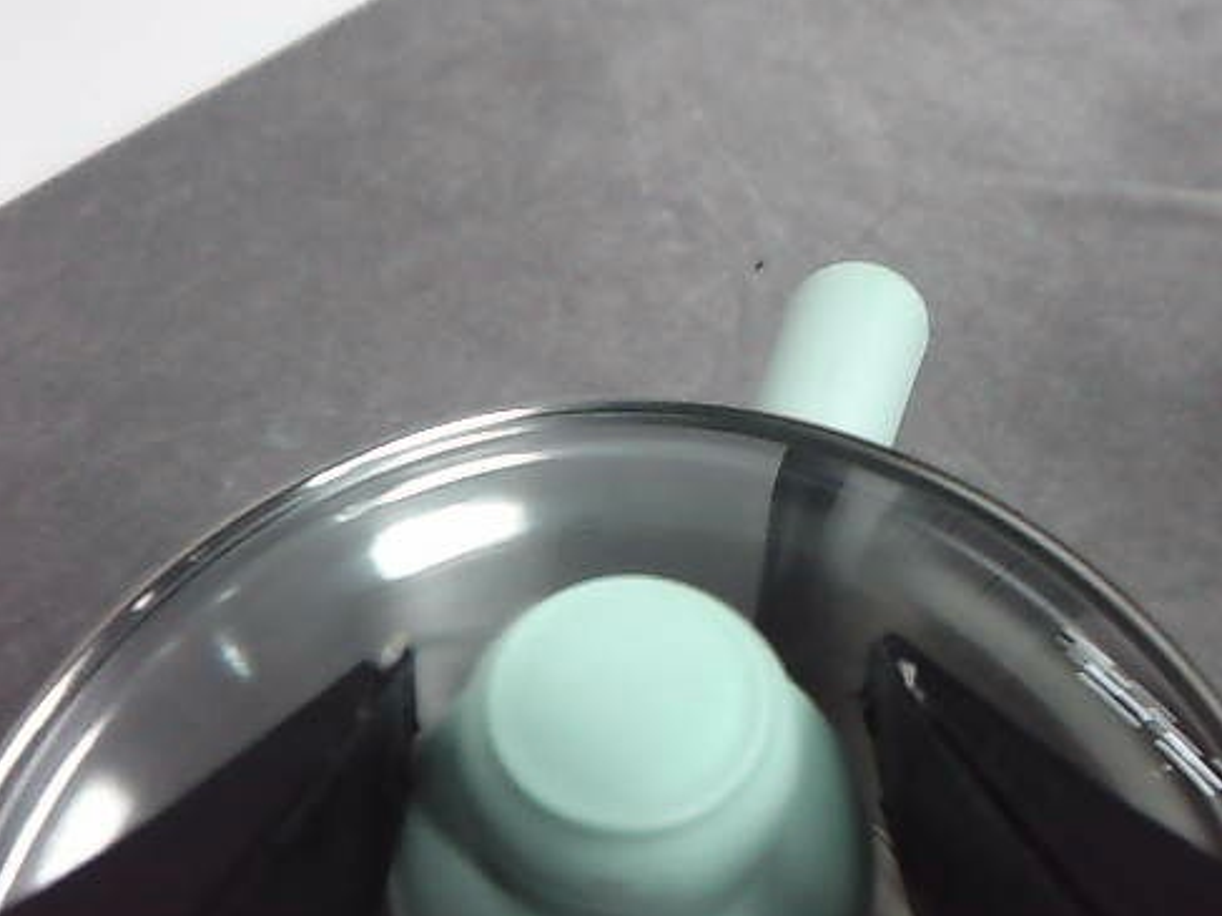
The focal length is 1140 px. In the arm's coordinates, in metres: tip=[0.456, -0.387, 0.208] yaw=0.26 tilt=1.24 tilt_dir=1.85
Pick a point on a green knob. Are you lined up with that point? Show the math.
Green knob: at (633, 781)
Spot straight below the gripper: (650, 676)
Error right in the picture ≈ -0.001 m
Error up in the picture ≈ -0.020 m
Picture right, in the arm's axes = (cos(yaw), sin(yaw)) = (cos(0.26), sin(0.26)) = (0.966, 0.257)
Picture up, in the arm's axes = (-sin(yaw), cos(yaw)) = (-0.257, 0.966)
Move = error right × picture right + error up × picture up = -0.001 × (0.966, 0.257) + (-0.020) × (-0.257, 0.966) = (0.004, -0.020) m
New position = tip + move = (0.456, -0.387) + (0.004, -0.020) = (0.460, -0.407) m
Length of the move = √(0.004² + (-0.020)²) = 0.02040 m
Lined up (within 0.02 m)? 0.02040 ≥ 0.02, so no
